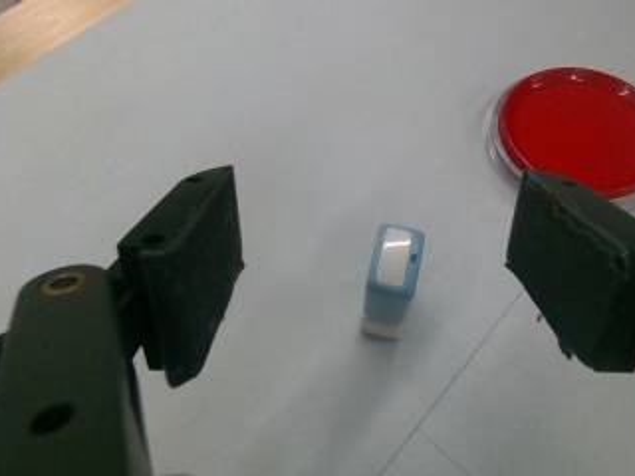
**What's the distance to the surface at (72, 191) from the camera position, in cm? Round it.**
22

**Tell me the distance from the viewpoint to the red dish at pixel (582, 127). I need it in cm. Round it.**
19

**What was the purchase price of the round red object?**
The price of the round red object cannot be determined from the photo.

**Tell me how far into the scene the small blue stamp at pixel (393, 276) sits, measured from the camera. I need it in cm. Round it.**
12

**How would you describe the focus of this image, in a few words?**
Slightly soft, with limited fine detail.

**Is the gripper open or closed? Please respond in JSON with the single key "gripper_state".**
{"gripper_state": "open"}

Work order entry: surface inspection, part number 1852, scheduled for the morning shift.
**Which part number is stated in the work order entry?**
The part number stated in the work order entry is 1852.

